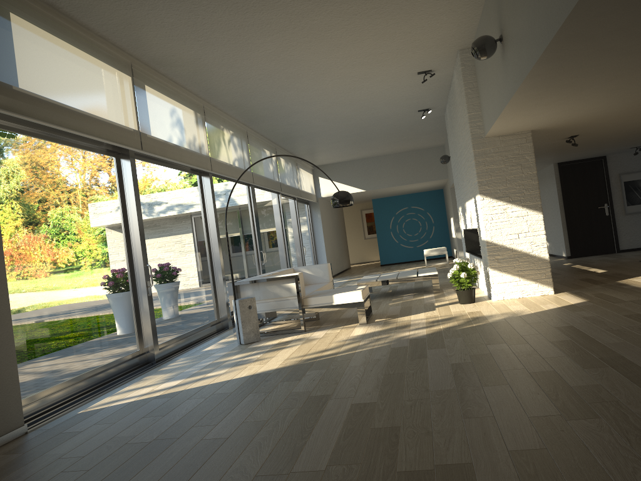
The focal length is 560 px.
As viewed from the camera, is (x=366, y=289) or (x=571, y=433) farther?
(x=366, y=289)

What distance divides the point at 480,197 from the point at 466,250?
3.31 meters

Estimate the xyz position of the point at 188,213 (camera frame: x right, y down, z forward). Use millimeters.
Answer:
(-1617, -246, 6810)

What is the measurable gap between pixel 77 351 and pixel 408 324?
10.3 ft

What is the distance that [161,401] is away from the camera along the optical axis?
12.7 feet

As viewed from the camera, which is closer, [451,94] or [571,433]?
[571,433]

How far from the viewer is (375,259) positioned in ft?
71.6

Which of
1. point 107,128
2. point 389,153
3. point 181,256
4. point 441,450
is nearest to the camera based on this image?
point 441,450

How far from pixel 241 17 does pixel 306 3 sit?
60cm

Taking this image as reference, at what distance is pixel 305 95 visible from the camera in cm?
782

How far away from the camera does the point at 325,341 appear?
5.42 meters

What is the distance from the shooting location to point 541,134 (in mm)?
7012

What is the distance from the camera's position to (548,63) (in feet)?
12.4

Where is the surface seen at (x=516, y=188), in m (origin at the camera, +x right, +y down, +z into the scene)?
(2.32, -0.53, 6.59)

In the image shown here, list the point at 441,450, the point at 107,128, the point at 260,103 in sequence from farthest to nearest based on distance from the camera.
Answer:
the point at 260,103
the point at 107,128
the point at 441,450

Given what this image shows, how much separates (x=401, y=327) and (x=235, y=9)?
338 centimetres

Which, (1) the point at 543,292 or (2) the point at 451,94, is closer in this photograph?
(1) the point at 543,292

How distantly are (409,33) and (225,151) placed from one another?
325 centimetres

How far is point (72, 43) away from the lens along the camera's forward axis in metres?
4.56

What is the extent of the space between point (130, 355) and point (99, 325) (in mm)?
560

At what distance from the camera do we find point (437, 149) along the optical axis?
563 inches

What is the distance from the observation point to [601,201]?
11113 millimetres

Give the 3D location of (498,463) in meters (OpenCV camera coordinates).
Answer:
(0.69, 0.89, 2.16)
